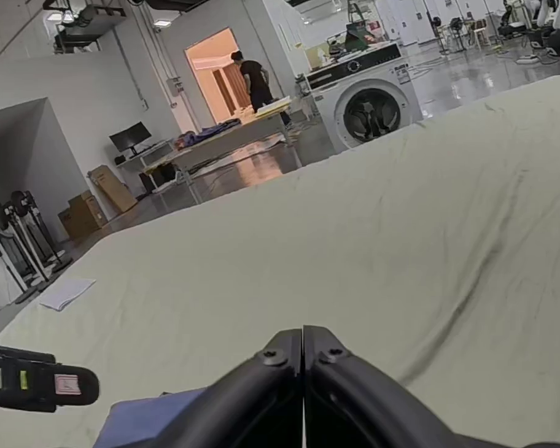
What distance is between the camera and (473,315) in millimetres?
342

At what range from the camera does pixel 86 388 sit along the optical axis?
0.876 ft

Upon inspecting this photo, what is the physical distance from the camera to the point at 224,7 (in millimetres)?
6075

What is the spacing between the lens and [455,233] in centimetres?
47.9

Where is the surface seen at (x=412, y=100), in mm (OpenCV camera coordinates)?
(793, -726, 1891)

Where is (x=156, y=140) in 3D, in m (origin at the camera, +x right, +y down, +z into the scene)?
(-2.572, -1.666, 6.784)

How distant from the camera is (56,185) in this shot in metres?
5.355

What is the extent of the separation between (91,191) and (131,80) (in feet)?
8.890

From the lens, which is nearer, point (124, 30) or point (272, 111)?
point (272, 111)

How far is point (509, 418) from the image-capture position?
225 mm

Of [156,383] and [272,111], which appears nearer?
[156,383]

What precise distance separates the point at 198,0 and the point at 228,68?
162.7 cm

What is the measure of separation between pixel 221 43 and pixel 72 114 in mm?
3361

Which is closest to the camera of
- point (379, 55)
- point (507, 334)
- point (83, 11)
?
point (507, 334)

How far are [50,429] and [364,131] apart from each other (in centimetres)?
209.3

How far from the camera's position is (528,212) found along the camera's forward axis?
428 millimetres

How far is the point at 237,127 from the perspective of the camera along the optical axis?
1.976m

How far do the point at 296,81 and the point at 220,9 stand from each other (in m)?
2.223

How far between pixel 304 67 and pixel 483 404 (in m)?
7.489

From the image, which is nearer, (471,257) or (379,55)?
(471,257)

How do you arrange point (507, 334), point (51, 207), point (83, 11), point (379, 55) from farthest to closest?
point (51, 207)
point (83, 11)
point (379, 55)
point (507, 334)

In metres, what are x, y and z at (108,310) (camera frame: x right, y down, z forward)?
(-0.400, 0.210, 0.750)

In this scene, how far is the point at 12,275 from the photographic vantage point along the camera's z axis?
3.527m
